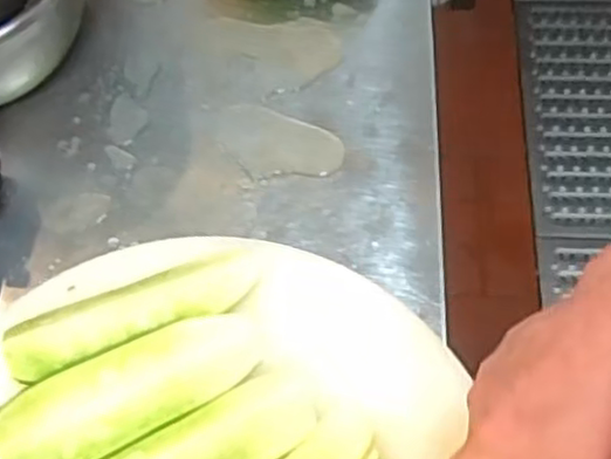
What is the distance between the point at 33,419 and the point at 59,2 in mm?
377

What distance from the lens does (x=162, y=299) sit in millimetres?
555

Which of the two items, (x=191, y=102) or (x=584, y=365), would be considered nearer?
(x=584, y=365)

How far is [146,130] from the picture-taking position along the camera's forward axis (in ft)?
2.338

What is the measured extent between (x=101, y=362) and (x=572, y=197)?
1.235 meters

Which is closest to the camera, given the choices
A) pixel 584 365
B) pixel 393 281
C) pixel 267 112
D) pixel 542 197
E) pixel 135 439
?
pixel 584 365

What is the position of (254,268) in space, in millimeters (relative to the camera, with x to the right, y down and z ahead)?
(-36, 28, 560)

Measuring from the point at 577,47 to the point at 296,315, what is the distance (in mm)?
1391

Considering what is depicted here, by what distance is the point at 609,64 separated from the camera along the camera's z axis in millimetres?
1717

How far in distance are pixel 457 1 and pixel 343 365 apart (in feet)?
4.834

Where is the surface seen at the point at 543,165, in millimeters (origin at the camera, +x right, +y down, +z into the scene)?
(474, -127, 1602)

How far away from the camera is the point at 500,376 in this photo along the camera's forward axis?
16.14 inches

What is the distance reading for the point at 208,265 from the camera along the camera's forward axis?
56.5 centimetres

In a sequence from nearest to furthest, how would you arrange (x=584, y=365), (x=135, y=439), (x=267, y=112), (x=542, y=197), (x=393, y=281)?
(x=584, y=365) < (x=135, y=439) < (x=393, y=281) < (x=267, y=112) < (x=542, y=197)

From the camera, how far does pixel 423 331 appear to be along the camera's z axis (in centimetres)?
56.6

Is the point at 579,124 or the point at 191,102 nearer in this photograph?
the point at 191,102

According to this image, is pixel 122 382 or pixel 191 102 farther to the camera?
pixel 191 102

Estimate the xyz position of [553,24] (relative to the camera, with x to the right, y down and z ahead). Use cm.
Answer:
(54.5, -45.2, 177.0)

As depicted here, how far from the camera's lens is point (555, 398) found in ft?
1.259

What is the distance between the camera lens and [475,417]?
409mm

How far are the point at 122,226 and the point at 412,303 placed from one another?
249 mm

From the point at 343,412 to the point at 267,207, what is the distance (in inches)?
7.86

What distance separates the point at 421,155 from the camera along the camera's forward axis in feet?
2.269
